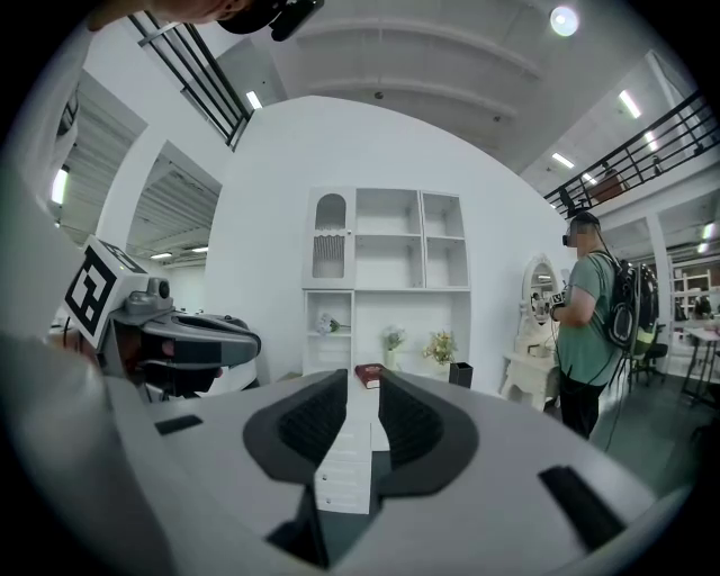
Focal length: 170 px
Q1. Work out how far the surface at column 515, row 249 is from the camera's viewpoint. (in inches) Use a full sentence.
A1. The surface at column 515, row 249 appears at a camera distance of 10.5 inches.

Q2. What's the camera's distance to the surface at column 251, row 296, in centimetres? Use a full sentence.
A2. The distance from the camera to the surface at column 251, row 296 is 25.6 centimetres.

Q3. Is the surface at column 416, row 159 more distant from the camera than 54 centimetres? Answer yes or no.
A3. no

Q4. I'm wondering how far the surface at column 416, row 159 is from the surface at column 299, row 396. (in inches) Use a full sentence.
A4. The distance separating the surface at column 299, row 396 and the surface at column 416, row 159 is roughly 15.6 inches.

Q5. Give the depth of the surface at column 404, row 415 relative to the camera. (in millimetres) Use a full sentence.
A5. The distance between the lens and the surface at column 404, row 415 is 78 millimetres.

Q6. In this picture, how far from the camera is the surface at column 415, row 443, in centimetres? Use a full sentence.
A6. The distance from the camera to the surface at column 415, row 443 is 6.5 centimetres.

